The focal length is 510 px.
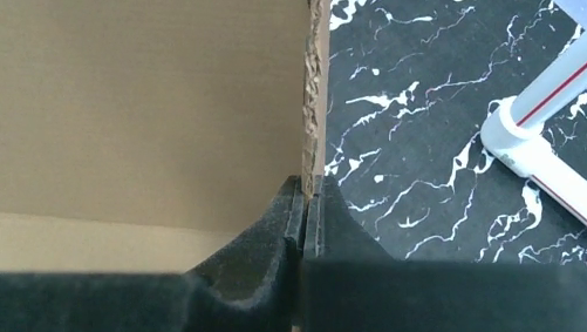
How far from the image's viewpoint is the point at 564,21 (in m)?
0.44

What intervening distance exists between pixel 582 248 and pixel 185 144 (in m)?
0.31

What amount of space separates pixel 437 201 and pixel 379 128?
70 mm

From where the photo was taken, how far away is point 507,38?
1.412 ft

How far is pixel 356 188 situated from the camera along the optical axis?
1.216ft

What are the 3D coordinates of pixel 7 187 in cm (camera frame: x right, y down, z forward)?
(-14.1, 1.0, 26.5)

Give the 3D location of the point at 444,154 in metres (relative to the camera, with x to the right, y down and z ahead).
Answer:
(0.118, -0.009, 0.387)

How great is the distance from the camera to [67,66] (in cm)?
20.2

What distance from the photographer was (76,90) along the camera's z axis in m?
0.21

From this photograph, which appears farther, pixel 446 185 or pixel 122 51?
pixel 446 185

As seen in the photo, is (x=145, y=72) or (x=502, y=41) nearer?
(x=145, y=72)

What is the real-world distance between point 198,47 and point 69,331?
16.6cm

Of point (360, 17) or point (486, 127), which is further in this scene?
point (360, 17)

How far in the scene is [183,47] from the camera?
190 millimetres

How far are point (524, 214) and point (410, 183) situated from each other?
9.1 cm

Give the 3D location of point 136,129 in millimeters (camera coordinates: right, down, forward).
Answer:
(-67, -16, 224)

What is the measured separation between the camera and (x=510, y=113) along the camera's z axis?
34.4 cm

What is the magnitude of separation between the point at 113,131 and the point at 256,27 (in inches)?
3.44

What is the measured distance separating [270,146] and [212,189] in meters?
0.04

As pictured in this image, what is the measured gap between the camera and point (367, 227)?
36.2cm

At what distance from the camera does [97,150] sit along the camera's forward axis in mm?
237

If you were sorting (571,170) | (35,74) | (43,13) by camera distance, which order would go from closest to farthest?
(43,13)
(35,74)
(571,170)

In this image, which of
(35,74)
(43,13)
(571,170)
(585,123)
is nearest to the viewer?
(43,13)
